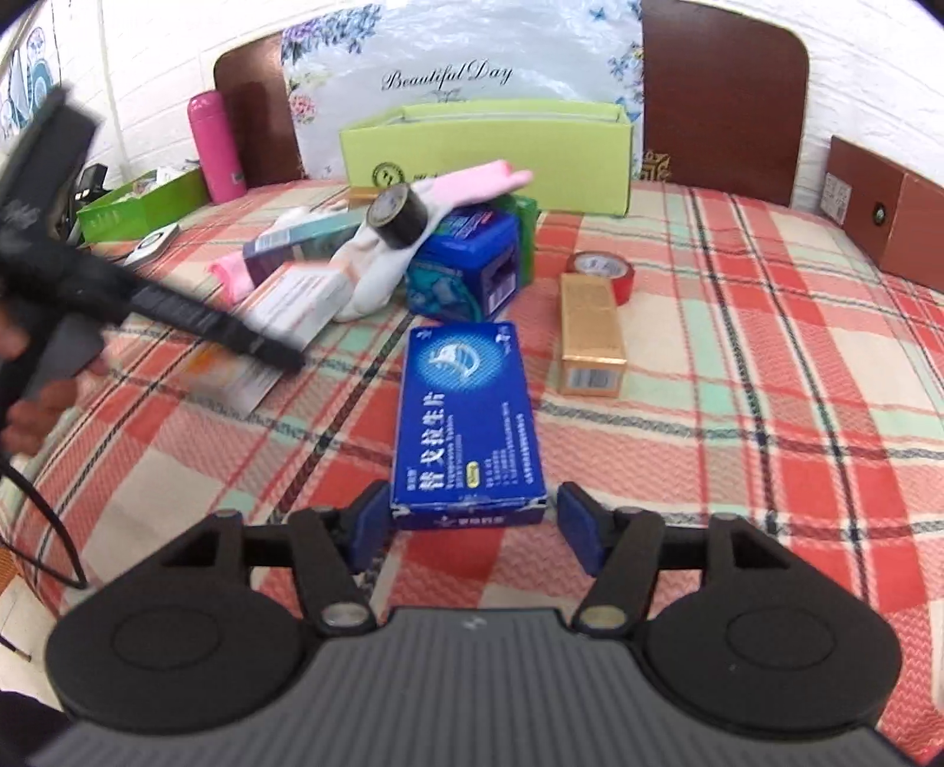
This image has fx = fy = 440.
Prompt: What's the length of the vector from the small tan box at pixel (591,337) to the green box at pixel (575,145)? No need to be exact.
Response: 22 centimeters

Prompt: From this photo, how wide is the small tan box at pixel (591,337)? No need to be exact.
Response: 3 centimeters

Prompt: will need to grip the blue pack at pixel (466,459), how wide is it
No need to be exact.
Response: 6 centimeters

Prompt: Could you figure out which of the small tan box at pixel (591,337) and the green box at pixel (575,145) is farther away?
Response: The green box

